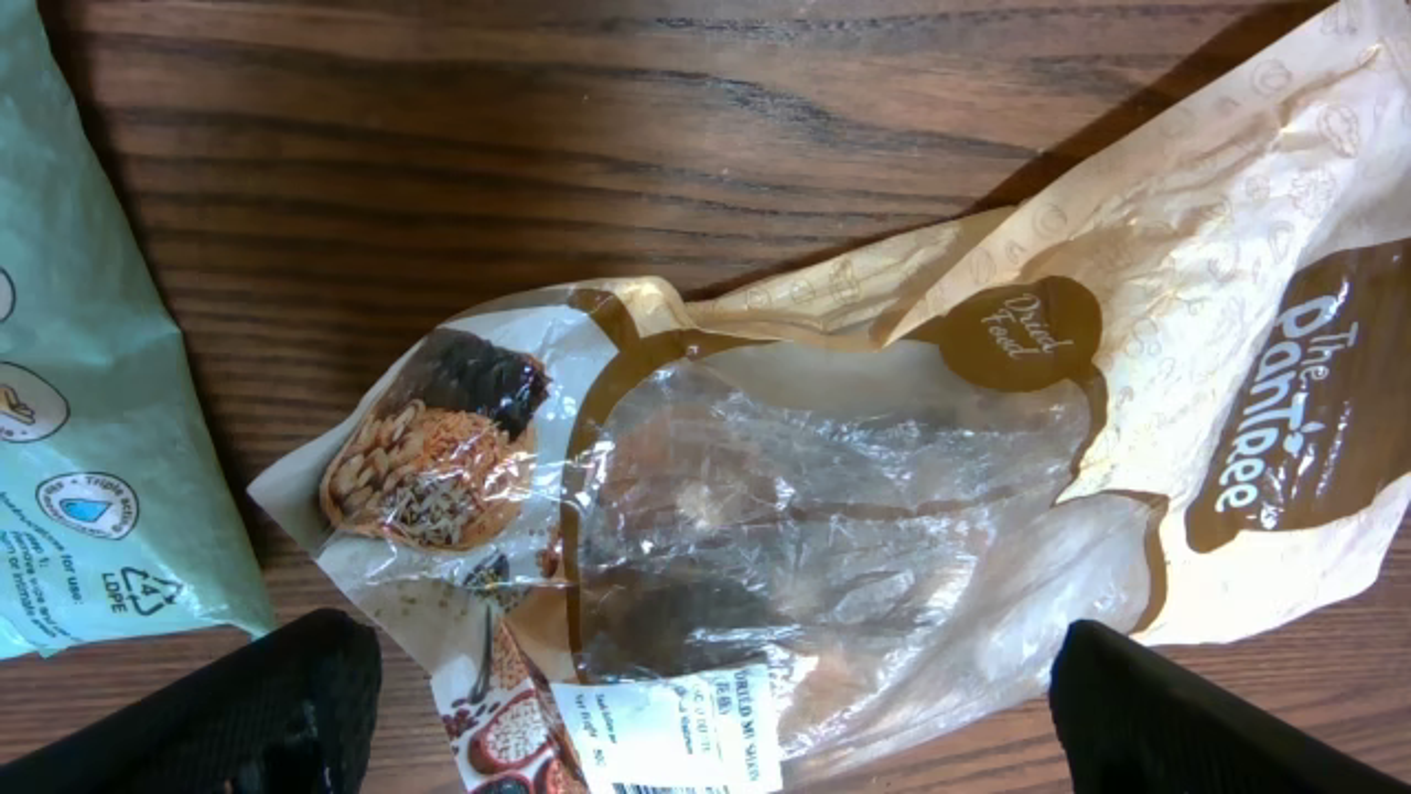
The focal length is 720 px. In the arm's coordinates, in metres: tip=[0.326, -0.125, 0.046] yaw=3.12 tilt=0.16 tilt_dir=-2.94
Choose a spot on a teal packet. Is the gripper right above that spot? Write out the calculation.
Teal packet: pixel (124, 543)
Where the gripper would land: (682, 557)
Offset right in the image ≈ -0.086 m
Offset up in the image ≈ 0.003 m
Image right, in the arm's axes = (cos(yaw), sin(yaw)) = (cos(3.12), sin(3.12)) = (-1.000, 0.022)
Image up, in the arm's axes = (-sin(yaw), cos(yaw)) = (-0.022, -1.000)
Move = offset right * image right + offset up * image up = -0.086 * (-1.000, 0.022) + 0.003 * (-0.022, -1.000) = (0.086, -0.005) m
Goal = tip + move = (0.326, -0.125) + (0.086, -0.005) = (0.412, -0.130) m
Length of the move = sqrt(0.086^2 + (-0.005)^2) = 0.086 m
Lined up (within 0.02 m)? 0.086 >= 0.02, so no
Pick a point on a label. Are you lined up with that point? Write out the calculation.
Label: pixel (673, 735)
Where the gripper would land: (682, 557)
Offset right in the image ≈ -0.002 m
Offset up in the image ≈ -0.037 m
Image right, in the arm's axes = (cos(yaw), sin(yaw)) = (cos(3.12), sin(3.12)) = (-1.000, 0.022)
Image up, in the arm's axes = (-sin(yaw), cos(yaw)) = (-0.022, -1.000)
Move = offset right * image right + offset up * image up = -0.002 * (-1.000, 0.022) + (-0.037) * (-0.022, -1.000) = (0.003, 0.037) m
Goal = tip + move = (0.326, -0.125) + (0.003, 0.037) = (0.329, -0.088) m
Length of the move = sqrt(0.003^2 + 0.037^2) = 0.037 m
Lined up (within 0.02 m)? 0.037 >= 0.02, so no
